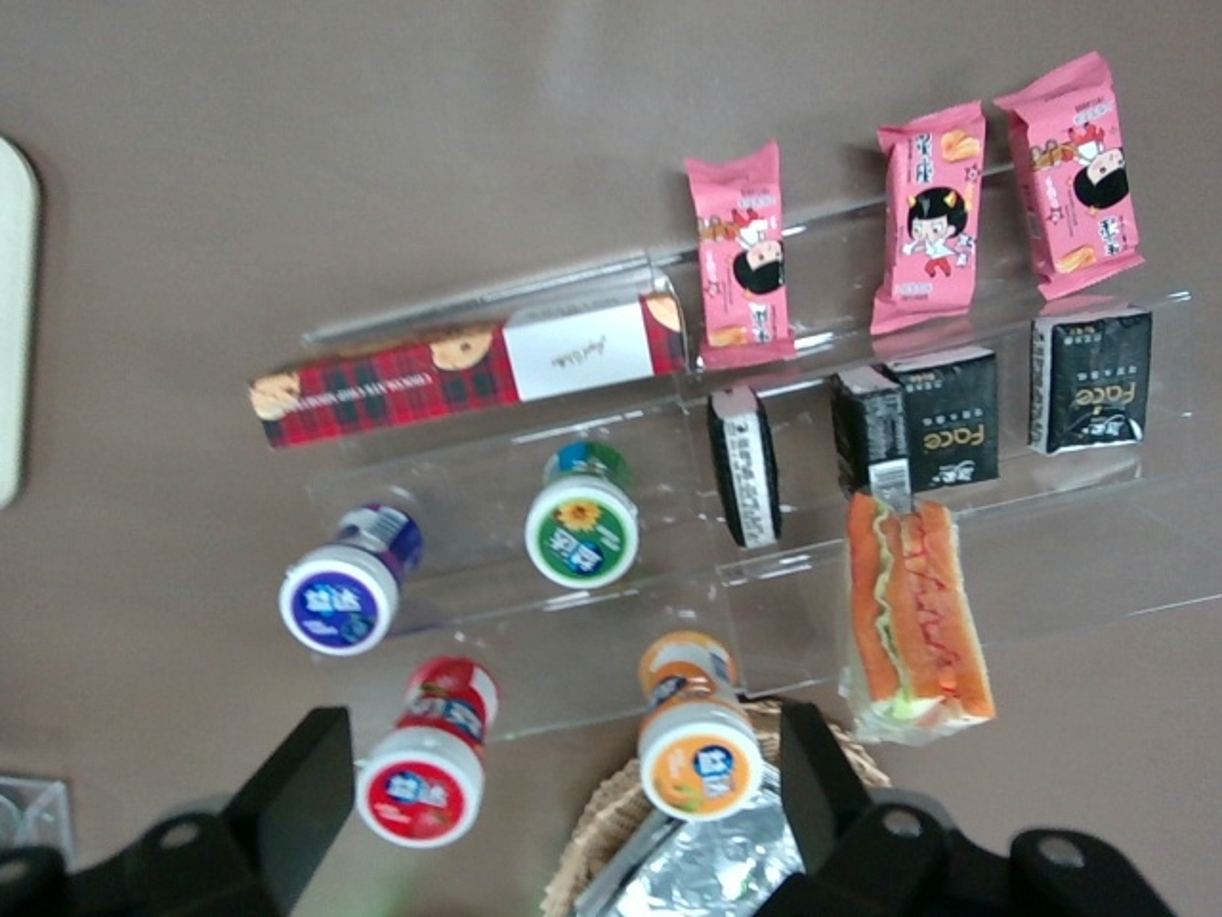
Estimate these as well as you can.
- the sandwich at (913, 631) measured length: 10 centimetres
- the sandwich at (913, 631) z distance from camera: 31 centimetres
- breadth of the sandwich at (913, 631): 5 centimetres
